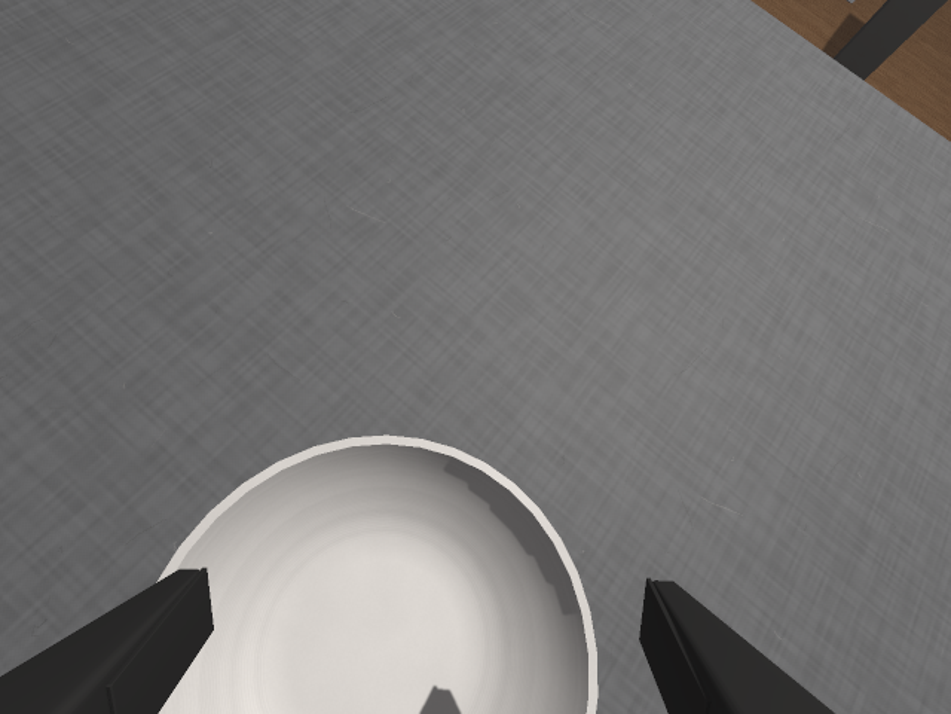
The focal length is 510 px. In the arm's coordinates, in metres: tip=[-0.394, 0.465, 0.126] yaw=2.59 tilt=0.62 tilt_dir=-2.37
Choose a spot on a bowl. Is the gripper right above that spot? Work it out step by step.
Bowl: at (387, 591)
Going straight down, the gripper lands at: (408, 583)
Error right in the image ≈ -0.007 m
Error up in the image ≈ -0.002 m
Image right, in the arm's axes = (cos(yaw), sin(yaw)) = (cos(2.59), sin(2.59)) = (-0.852, 0.524)
Image up, in the arm's axes = (-sin(yaw), cos(yaw)) = (-0.524, -0.852)
Move = error right * image right + error up * image up = -0.007 * (-0.852, 0.524) + (-0.002) * (-0.524, -0.852) = (0.007, -0.002) m
Target = tip + move = (-0.394, 0.465) + (0.007, -0.002) = (-0.387, 0.463) m
Length of the move = sqrt(0.007^2 + (-0.002)^2) = 0.007 m
Lined up (within 0.02 m)? 0.007 < 0.02, so yes
